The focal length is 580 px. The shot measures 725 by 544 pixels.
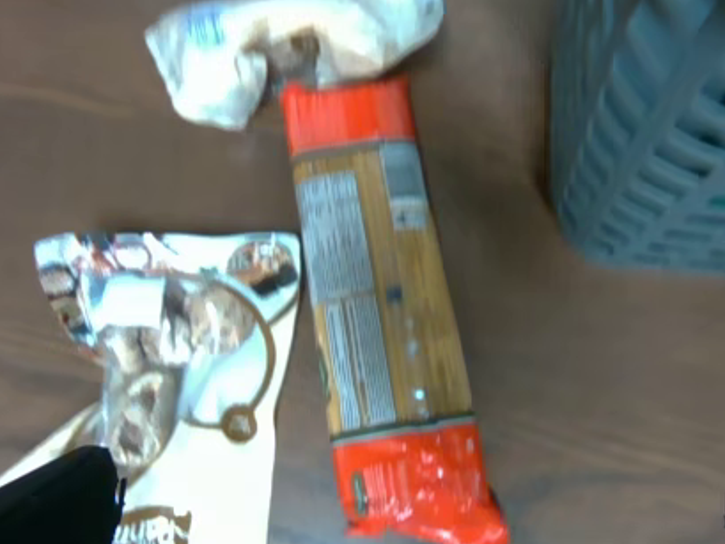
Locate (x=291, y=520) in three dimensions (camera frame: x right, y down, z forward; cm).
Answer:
(-4.1, 14.6, 33.9)

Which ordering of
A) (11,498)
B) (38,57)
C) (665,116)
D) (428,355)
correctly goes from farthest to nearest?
(38,57) → (428,355) → (665,116) → (11,498)

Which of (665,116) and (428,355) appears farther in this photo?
(428,355)

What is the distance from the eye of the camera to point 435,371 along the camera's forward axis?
331 millimetres

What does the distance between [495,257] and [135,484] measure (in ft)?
0.847

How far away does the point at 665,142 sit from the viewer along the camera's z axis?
0.681ft

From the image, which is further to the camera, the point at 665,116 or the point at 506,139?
the point at 506,139

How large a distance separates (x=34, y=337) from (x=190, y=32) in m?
0.226

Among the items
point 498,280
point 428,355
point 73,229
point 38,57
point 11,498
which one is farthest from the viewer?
point 38,57

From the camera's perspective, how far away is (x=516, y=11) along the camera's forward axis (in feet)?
1.461

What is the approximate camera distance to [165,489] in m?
0.337

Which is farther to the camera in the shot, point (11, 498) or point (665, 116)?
point (665, 116)

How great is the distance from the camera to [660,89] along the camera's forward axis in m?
0.187

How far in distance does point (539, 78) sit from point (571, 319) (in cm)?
18.5

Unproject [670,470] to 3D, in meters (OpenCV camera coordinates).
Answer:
(0.186, 0.119, 0.334)

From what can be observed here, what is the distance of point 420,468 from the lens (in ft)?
1.014

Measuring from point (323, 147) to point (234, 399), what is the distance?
16.9 cm

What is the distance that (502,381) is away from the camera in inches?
14.05

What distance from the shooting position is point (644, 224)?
274mm

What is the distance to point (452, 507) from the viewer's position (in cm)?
30.7

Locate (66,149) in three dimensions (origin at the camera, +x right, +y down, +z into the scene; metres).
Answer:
(-0.215, -0.089, 0.428)

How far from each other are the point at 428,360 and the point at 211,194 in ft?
0.638

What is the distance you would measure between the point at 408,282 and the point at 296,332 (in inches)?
3.19
